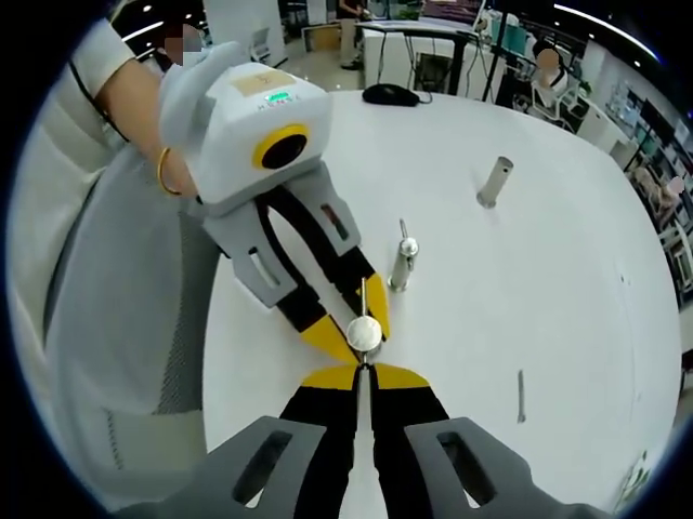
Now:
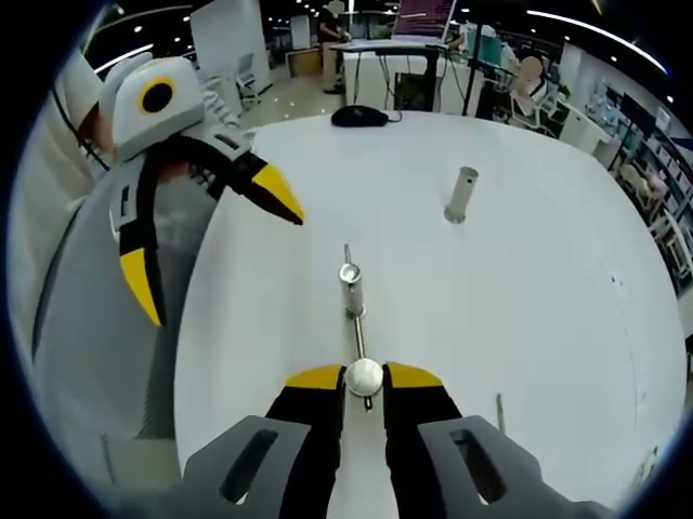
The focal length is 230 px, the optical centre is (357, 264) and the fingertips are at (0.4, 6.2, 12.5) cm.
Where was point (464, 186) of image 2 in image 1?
[500, 175]
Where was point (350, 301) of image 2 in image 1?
[398, 273]
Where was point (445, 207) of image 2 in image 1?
[478, 192]
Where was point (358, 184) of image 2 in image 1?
[395, 162]
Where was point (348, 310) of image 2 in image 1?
[391, 282]
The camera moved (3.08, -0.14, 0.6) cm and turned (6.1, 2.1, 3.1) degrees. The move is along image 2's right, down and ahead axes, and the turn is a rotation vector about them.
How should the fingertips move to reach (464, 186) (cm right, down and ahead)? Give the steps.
In image 1: (500, 175)
Lens distortion: too large to triangulate
Depth ≈ 20.3 cm
Right of the camera ≈ 10.7 cm
Down from the camera ≈ -7.8 cm
From the fingertips = (right, down, depth) - fingertips = (10.7, -7.8, 20.3) - (0.4, 6.2, 12.5) = (10.3, -14.0, 7.8) cm
Between the fingers? no
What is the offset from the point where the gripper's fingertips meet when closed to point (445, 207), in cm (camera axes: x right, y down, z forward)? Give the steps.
In image 1: (478, 192)
Lens distortion: too large to triangulate
Depth ≈ 25.7 cm
Right of the camera ≈ 10.5 cm
Down from the camera ≈ -6.9 cm
From the fingertips = (right, down, depth) - fingertips = (10.5, -6.9, 25.7) - (0.4, 6.2, 12.5) = (10.1, -13.1, 13.2) cm
Between the fingers? no
